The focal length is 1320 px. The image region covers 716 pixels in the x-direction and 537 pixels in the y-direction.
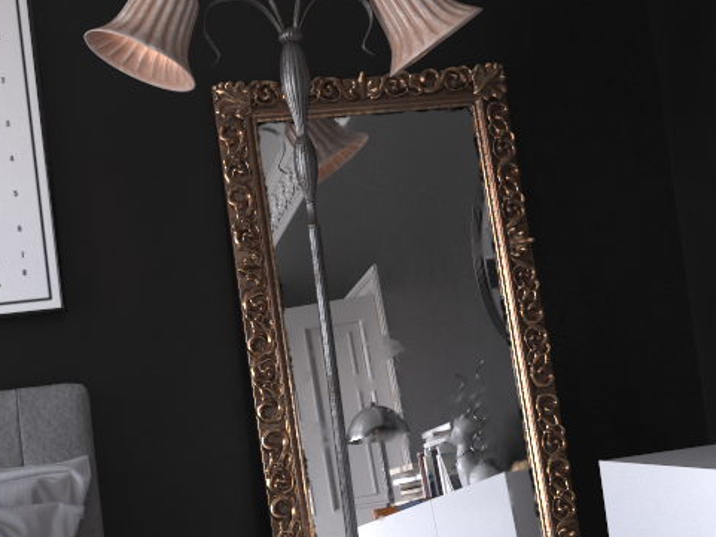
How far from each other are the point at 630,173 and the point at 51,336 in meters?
2.03

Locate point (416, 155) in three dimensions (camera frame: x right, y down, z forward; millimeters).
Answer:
(188, -368, 4335)

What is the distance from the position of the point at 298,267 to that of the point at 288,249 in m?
0.07

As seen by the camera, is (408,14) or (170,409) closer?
(408,14)

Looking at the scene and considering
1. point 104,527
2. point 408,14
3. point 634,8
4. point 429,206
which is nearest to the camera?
point 408,14

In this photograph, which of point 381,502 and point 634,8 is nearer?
point 381,502

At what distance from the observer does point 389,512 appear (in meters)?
4.08

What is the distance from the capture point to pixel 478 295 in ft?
14.1

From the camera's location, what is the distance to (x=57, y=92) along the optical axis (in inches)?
162

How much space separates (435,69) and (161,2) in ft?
4.12

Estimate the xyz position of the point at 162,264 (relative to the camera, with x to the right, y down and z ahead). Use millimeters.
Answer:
(-614, -14, 4131)

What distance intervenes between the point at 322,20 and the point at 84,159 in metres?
0.91

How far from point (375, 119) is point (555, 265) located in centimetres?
78

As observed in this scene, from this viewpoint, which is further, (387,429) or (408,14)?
(387,429)

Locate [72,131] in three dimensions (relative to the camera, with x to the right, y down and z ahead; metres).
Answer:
(-0.89, -0.43, 4.10)

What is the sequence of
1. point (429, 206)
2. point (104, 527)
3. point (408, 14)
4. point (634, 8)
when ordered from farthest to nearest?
point (634, 8)
point (429, 206)
point (104, 527)
point (408, 14)

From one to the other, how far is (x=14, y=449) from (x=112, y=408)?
362 millimetres

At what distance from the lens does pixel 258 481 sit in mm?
4133

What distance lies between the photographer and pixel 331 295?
4170mm

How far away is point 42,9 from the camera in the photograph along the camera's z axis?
162 inches

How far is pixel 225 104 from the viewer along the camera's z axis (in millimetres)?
4177

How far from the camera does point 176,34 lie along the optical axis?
11.3 feet

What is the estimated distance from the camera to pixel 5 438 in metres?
3.79
